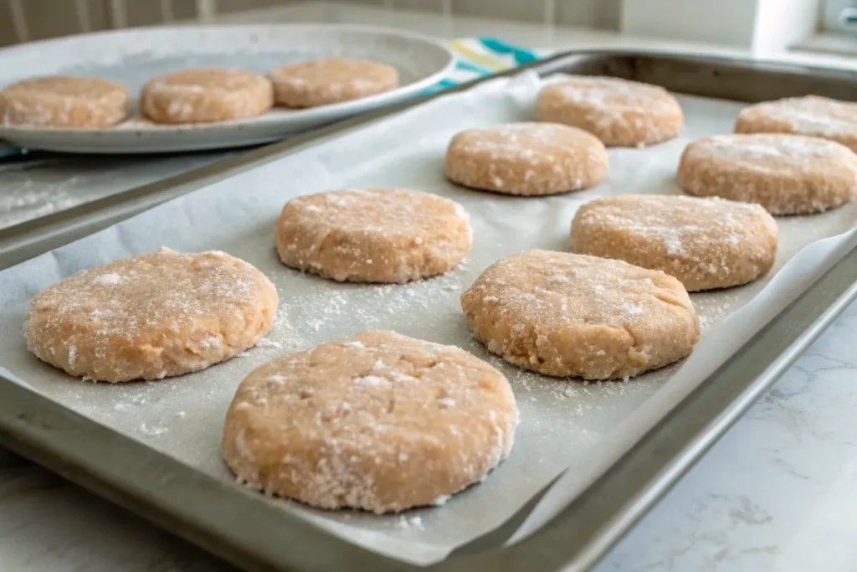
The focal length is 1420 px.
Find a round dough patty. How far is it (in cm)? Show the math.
Location: (371, 424)
Endpoints: (224, 431), (515, 414)
Apparent size = √((515 - 224)² + (431 - 414)²) = 291 px
Physical size ≈ 7.5 cm
Depth = focal length · physical size / apparent size = 1420 · 7.5 / 291 = 36.6 cm
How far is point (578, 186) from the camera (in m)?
0.491
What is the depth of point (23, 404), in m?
0.361
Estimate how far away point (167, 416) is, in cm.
38.5
